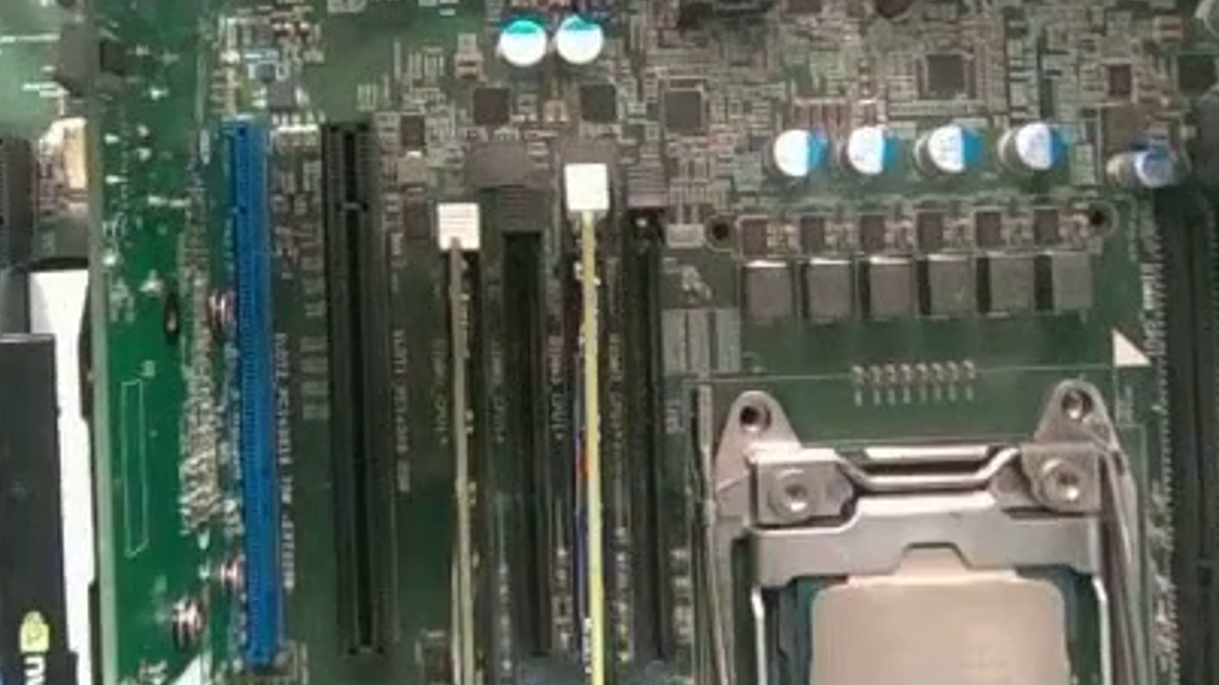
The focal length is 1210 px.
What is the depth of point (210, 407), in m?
0.180
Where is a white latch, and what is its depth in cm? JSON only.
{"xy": [589, 192], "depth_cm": 19.1}
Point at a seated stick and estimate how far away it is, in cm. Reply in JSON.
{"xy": [462, 477], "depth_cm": 17.8}
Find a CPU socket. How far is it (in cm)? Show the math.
Location: (932, 674)
Endpoints: (716, 635), (1143, 623)
Span in pixels = √((1143 − 716)² + (635 − 623)²) = 427 px
True span ≈ 7.3 cm
Depth = focal length × true span ÷ span in pixels = 1210 × 7.3 ÷ 427 = 20.7 cm
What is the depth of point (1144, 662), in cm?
20.5
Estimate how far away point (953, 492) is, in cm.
20.4
